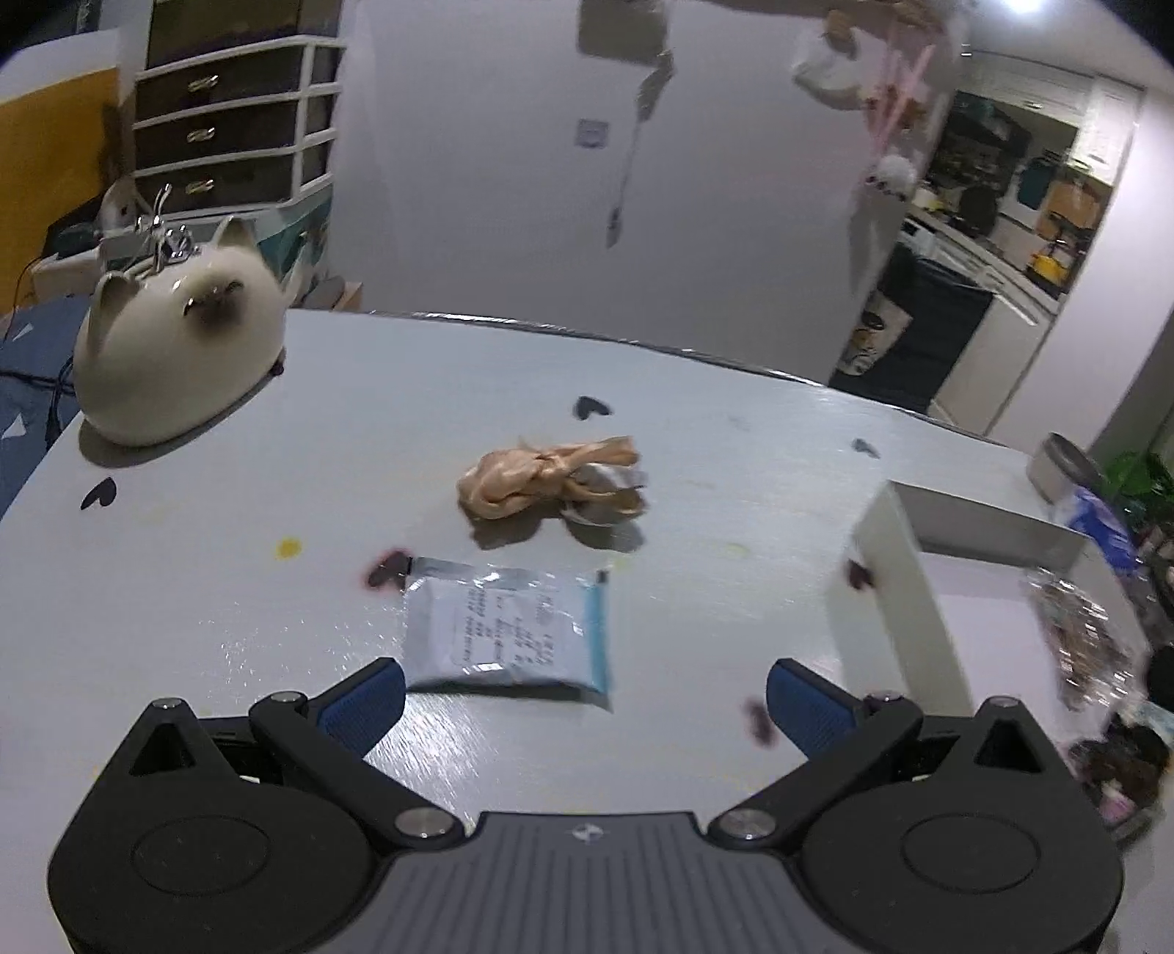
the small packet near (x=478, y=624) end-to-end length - 95mm
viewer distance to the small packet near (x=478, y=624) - 250mm
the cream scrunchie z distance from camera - 281mm
